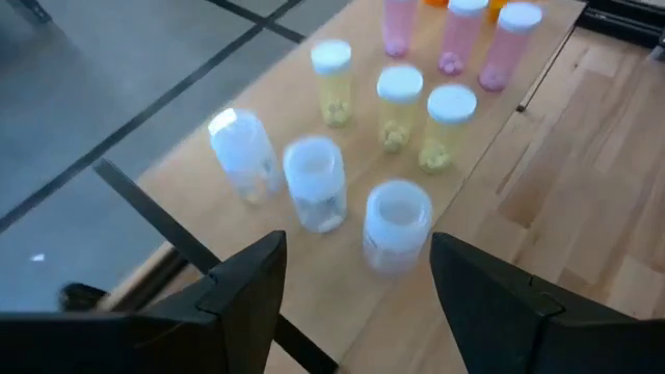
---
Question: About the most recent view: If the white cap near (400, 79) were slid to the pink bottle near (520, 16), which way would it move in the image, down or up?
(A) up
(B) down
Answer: (A) up

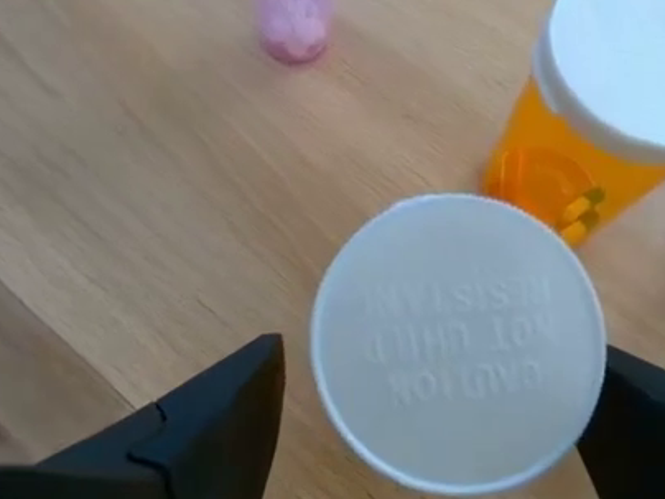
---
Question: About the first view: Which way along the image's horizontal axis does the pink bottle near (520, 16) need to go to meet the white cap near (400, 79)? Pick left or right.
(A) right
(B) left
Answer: (B) left

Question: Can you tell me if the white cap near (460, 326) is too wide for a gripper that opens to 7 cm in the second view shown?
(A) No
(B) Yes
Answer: (A) No

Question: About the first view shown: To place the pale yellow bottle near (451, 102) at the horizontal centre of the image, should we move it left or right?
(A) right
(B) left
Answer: (B) left

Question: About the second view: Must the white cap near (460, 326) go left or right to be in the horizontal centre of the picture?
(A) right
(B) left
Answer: (B) left

